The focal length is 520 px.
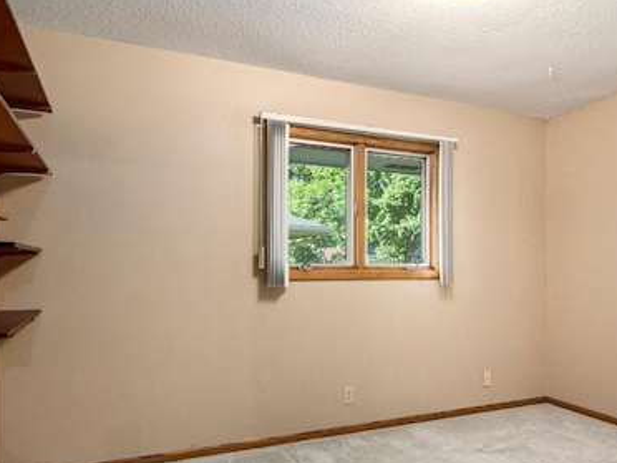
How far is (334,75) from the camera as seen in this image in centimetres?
361

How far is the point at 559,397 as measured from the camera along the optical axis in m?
4.15

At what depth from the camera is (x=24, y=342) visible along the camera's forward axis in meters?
2.91

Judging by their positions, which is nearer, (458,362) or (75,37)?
(75,37)

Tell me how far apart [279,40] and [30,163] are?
1.48 m

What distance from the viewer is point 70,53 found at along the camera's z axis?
3.11 m

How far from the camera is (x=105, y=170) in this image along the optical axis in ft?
10.3

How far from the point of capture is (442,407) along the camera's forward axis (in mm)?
3882

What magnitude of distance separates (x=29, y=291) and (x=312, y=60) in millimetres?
2127

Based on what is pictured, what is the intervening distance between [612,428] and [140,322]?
333cm

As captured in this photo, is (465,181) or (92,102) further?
(465,181)

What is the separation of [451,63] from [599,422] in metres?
2.83

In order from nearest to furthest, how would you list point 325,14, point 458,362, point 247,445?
point 325,14 → point 247,445 → point 458,362

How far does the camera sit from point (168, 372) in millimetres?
3159

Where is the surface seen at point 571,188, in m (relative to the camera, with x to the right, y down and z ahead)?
(2.17, -0.35, 4.15)

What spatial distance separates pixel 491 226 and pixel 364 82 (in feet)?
5.15

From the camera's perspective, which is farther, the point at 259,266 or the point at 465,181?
the point at 465,181

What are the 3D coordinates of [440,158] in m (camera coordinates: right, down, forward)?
(1.03, -0.56, 3.98)

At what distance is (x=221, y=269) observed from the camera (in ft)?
10.9

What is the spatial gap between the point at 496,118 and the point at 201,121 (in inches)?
95.1

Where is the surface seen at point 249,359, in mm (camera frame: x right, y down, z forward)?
(-372, 831, 3343)

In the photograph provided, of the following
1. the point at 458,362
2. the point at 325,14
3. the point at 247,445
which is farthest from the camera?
the point at 458,362

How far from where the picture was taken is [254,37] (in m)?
3.06
